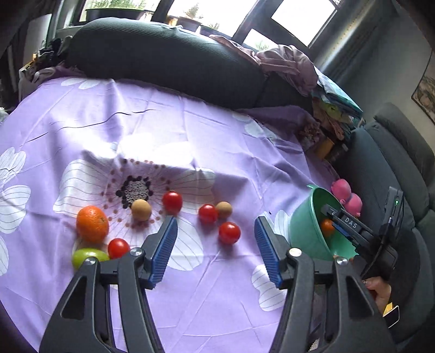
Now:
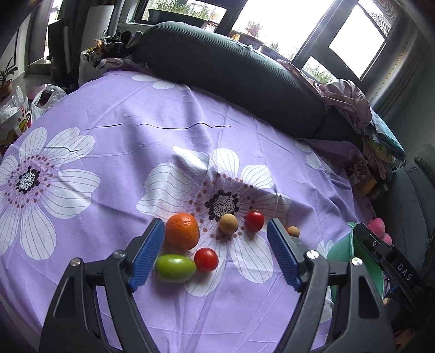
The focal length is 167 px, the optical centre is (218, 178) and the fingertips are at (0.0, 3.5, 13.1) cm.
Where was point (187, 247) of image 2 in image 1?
[97, 239]
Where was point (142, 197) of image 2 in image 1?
[57, 198]
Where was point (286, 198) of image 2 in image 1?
[209, 171]
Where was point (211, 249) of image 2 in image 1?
[121, 239]
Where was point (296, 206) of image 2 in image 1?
[224, 179]
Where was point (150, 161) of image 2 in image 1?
[64, 162]
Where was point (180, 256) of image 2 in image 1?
[93, 250]
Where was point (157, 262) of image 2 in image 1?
[74, 257]
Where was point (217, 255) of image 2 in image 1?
[129, 244]
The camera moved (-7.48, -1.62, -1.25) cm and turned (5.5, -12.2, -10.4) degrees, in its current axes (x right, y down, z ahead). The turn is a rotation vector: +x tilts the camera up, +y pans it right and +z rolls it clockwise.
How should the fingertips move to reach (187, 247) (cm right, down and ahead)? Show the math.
Same point in image 1: (97, 239)
Lens distortion: too large to triangulate
Estimated depth: about 16.1 cm
Right of the camera: about -3.2 cm
Down from the camera: about 7.2 cm
Offset = (right, down, depth) - fingertips = (-3.2, 7.2, 16.1) - (0.0, 3.5, 13.1) = (-3.2, 3.7, 3.0) cm
Between the fingers? no
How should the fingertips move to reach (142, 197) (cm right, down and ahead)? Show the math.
Same point in image 1: (57, 198)
Lens distortion: too large to triangulate
Estimated depth: about 17.5 cm
Right of the camera: about -8.6 cm
Down from the camera: about 2.2 cm
Offset = (right, down, depth) - fingertips = (-8.6, 2.2, 17.5) - (0.0, 3.5, 13.1) = (-8.6, -1.3, 4.4) cm
Between the fingers? no
